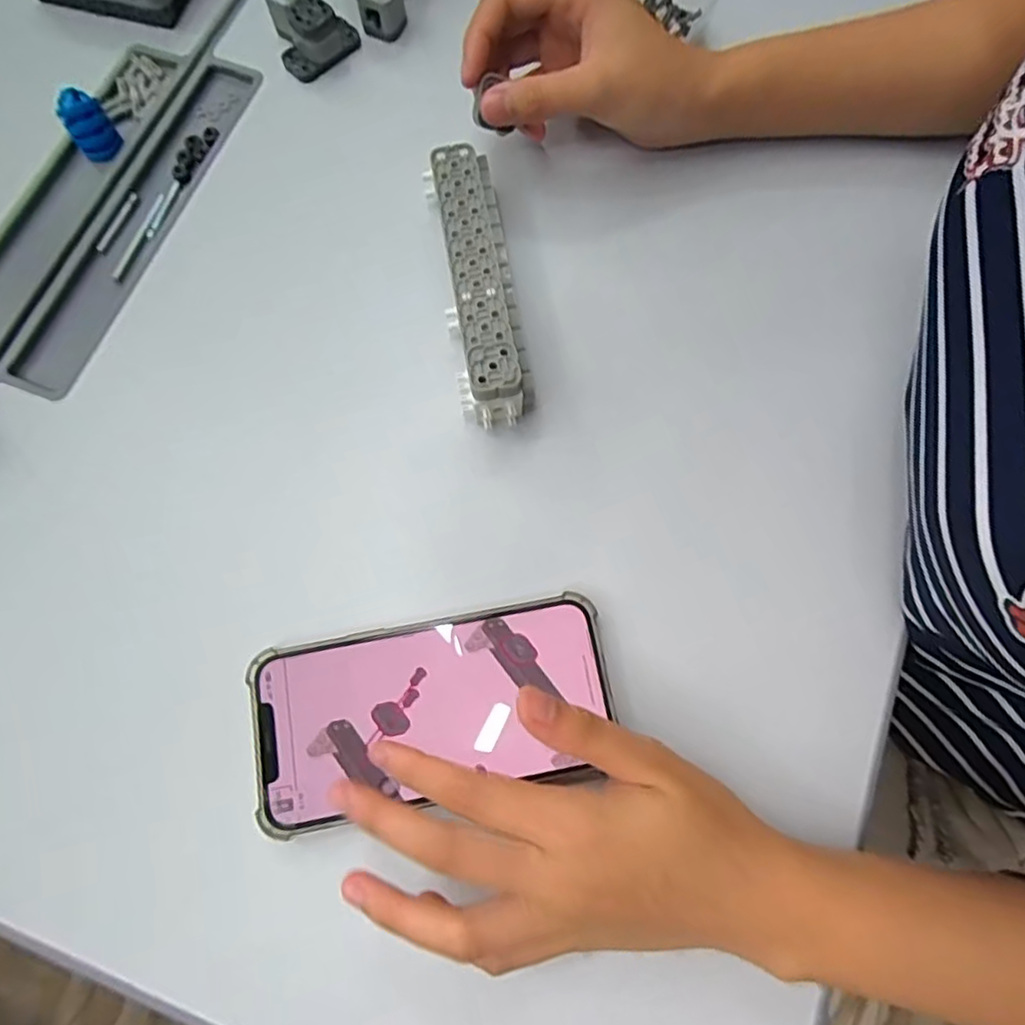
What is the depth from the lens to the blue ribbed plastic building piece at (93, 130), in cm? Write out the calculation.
Edges: (64, 88), (112, 160)
Physical span parallel to the image plane ≈ 5.2 cm
Span in pixels = √((112 − 64)² + (160 − 88)²) = 87 px
Focal length ≈ 620 px
Distance from the camera = focal length × physical span ÷ span in pixels = 620 × 5.2 ÷ 87 = 37.1 cm
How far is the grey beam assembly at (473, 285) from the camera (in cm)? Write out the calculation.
Edges: (451, 143), (501, 427)
Physical span parallel to the image plane ≈ 15.4 cm
Span in pixels = √((501 − 451)² + (427 − 143)²) = 288 px
Distance from the camera = focal length × physical span ÷ span in pixels = 620 × 15.4 ÷ 288 = 33.2 cm
